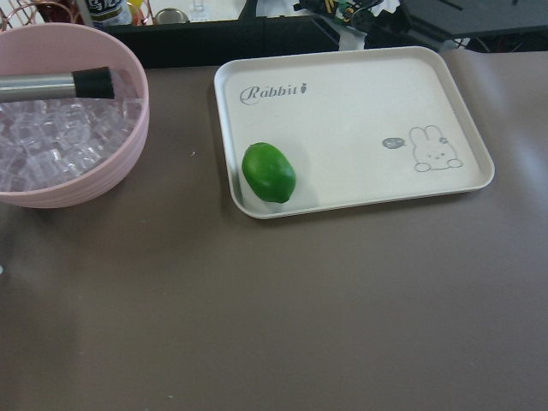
d(the surface at (186, 43), the surface at (458, 80)) = 36.0 centimeters
Euclidean distance the surface at (104, 217) to the surface at (418, 222) = 33.9 centimeters
the surface at (271, 333) depth estimate = 38.0 centimeters
the surface at (33, 81) camera range = 37.6 centimeters
lens-to-surface at (303, 397) distance = 35.8 centimeters
range to the surface at (104, 217) = 41.9 centimeters
